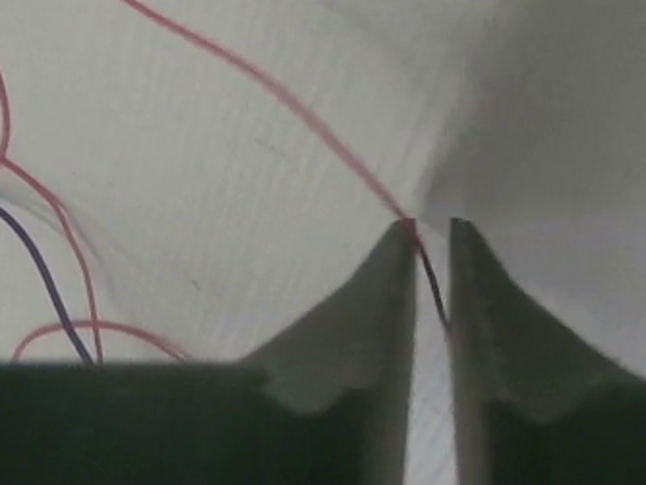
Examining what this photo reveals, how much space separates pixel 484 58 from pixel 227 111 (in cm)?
6.0

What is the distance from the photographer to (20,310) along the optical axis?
0.728 feet

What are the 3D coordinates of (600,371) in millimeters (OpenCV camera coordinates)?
(29, 14, 77)

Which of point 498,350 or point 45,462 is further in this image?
point 498,350

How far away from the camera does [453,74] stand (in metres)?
0.148

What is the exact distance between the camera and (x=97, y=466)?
3.3 centimetres

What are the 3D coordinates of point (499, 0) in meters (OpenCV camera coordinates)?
(0.034, -0.047, 0.139)

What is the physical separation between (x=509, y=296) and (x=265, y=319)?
0.097 m

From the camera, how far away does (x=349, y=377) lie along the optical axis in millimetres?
80

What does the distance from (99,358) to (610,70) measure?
0.506 ft

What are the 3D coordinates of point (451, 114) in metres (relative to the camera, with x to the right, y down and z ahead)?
(0.027, -0.027, 0.152)

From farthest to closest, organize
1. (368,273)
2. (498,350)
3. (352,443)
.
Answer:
1. (368,273)
2. (498,350)
3. (352,443)

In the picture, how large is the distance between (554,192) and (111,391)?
0.426 ft

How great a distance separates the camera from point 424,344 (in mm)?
177

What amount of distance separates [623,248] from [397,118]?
5.5cm

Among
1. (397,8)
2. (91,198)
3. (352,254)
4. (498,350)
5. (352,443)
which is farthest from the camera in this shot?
(91,198)

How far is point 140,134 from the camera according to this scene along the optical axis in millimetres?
183

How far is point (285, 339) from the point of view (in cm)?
9.3

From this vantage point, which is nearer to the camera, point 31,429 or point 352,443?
point 31,429

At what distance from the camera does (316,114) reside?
16.4 cm

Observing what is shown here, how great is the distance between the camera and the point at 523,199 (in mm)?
154

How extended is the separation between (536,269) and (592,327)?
0.018m
